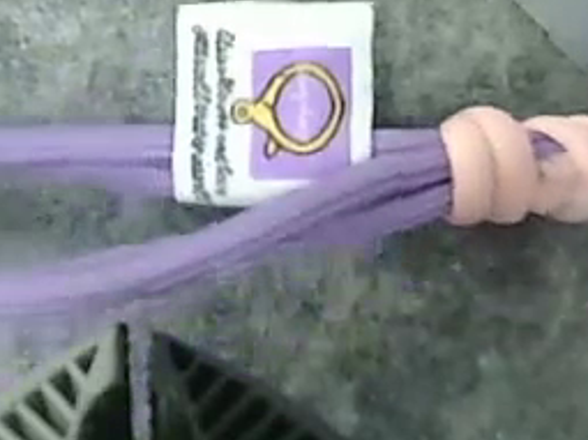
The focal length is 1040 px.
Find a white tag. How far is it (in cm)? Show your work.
Position in the image: (275, 86)
Opposite edges: (176, 104), (372, 104)
Span in pixels = 372 - 176 = 196 px
Real span: about 2.9 cm
Distance = focal length * real span / span in pixels = 1040 * 2.9 / 196 = 15.4 cm
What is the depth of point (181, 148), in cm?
15.5
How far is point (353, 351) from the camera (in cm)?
15.3
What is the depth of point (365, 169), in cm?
14.5
